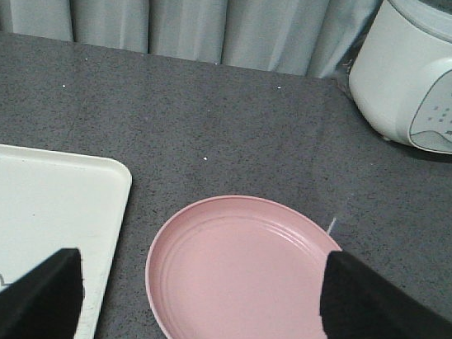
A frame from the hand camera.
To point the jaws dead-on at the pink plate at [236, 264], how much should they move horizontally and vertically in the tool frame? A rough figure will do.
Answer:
It's 0.03 m to the right and 0.15 m down in the gripper's frame.
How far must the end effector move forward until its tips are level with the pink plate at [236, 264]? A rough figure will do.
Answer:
Something like 0.24 m.
